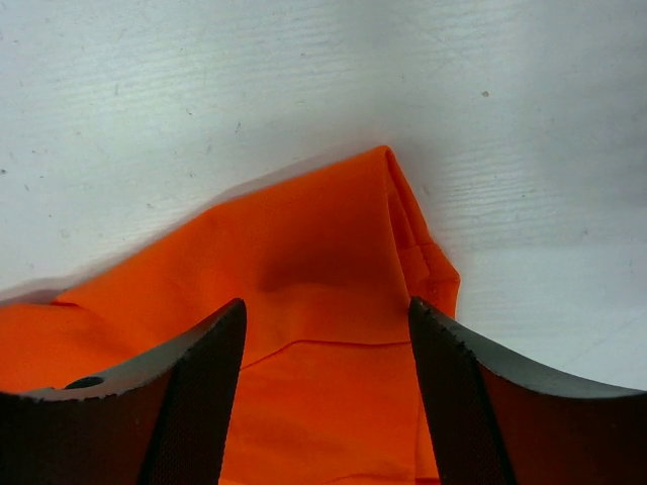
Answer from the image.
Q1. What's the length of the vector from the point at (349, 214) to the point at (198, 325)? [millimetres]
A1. My estimate is 68 millimetres.

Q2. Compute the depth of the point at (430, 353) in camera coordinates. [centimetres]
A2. 11.9 centimetres or so.

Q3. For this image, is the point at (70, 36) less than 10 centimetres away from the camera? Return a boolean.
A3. False

